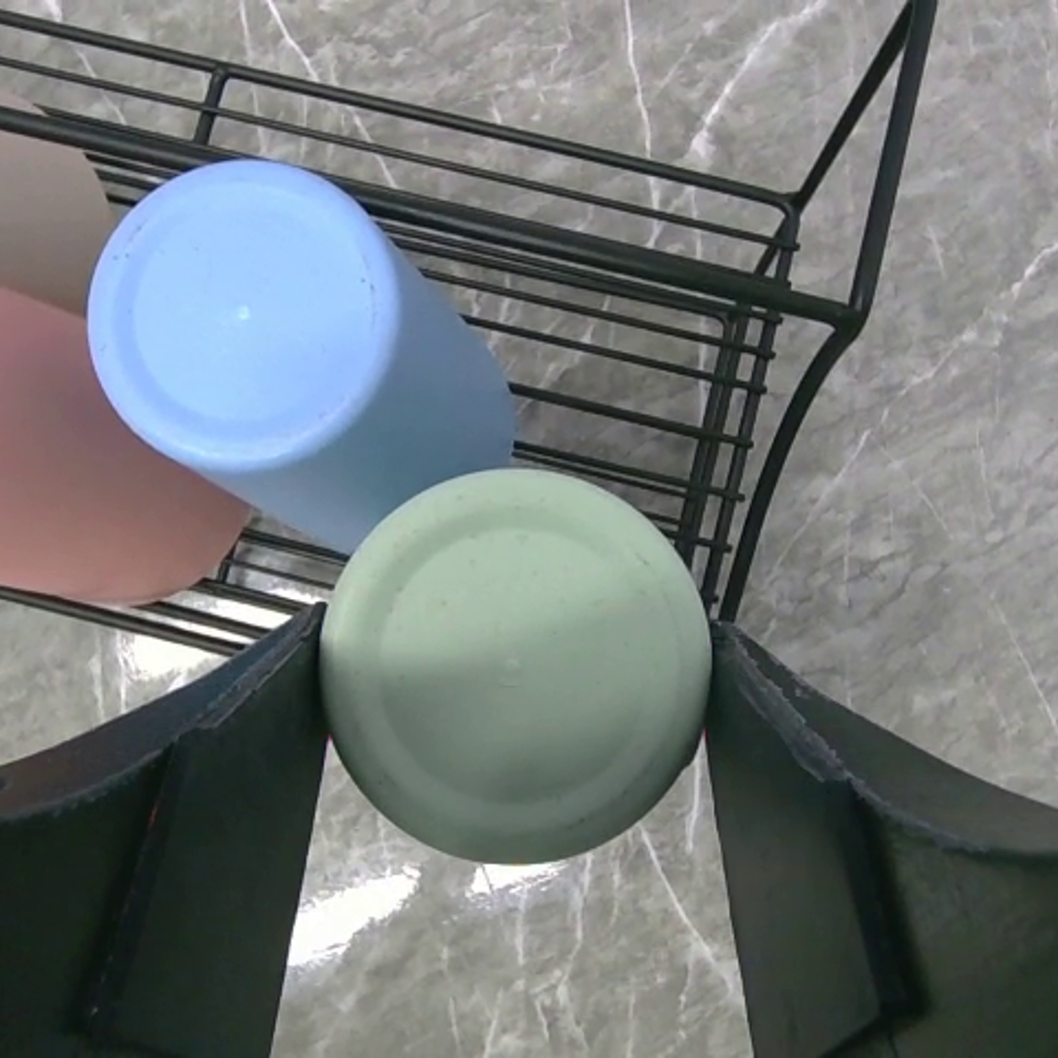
Does the matte pale-green tumbler surpass 4 cm in width? Yes.
please estimate depth for the blue cup 16 cm.
Determine the distance from the blue cup at pixel [267, 331] to the matte pale-green tumbler at pixel [519, 730]. 9 cm.
Work out how far the matte pale-green tumbler is from the camera's viewpoint. 13 cm.
